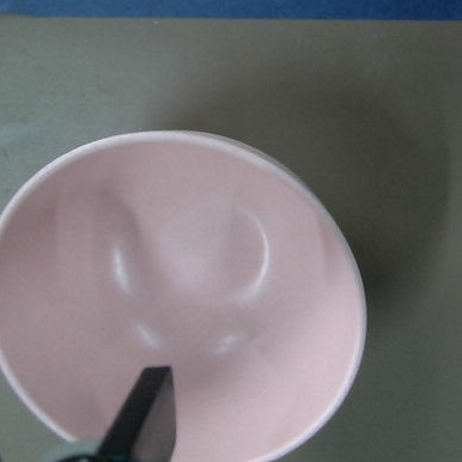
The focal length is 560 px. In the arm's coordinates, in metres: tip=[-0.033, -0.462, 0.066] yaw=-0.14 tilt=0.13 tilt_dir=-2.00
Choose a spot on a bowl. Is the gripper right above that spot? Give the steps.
Bowl: at (176, 283)
Spot straight below the gripper: (337, 344)
Error right in the image: about -0.064 m
Error up in the image: about 0.001 m
Image right, in the arm's axes = (cos(yaw), sin(yaw)) = (cos(-0.14), sin(-0.14)) = (0.990, -0.140)
Image up, in the arm's axes = (-sin(yaw), cos(yaw)) = (0.140, 0.990)
Move = error right * image right + error up * image up = -0.064 * (0.990, -0.140) + 0.001 * (0.140, 0.990) = (-0.063, 0.010) m
Goal = tip + move = (-0.033, -0.462) + (-0.063, 0.010) = (-0.096, -0.452) m
Distance to move = sqrt((-0.063)^2 + 0.010^2) = 0.064 m
Lined up (within 0.02 m)? 0.064 >= 0.02, so no
